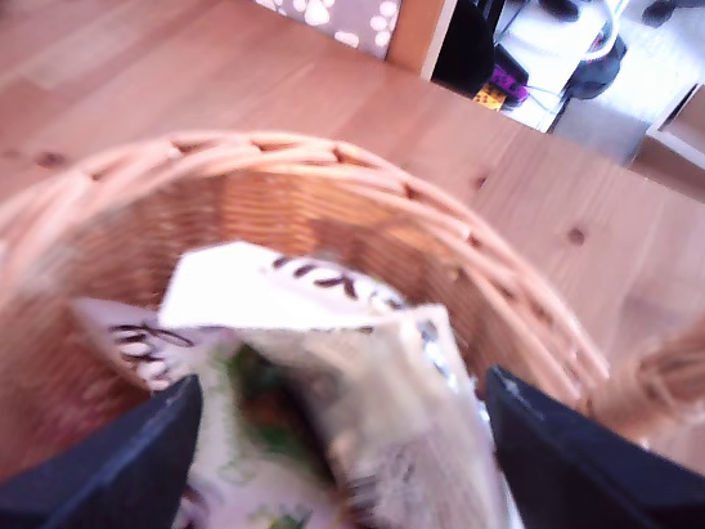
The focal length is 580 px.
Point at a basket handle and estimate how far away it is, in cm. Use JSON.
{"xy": [655, 393], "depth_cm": 12.9}
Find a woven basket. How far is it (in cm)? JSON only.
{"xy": [7, 380], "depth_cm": 15.5}
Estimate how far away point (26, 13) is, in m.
0.409
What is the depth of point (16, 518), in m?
0.070
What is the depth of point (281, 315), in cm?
16.2
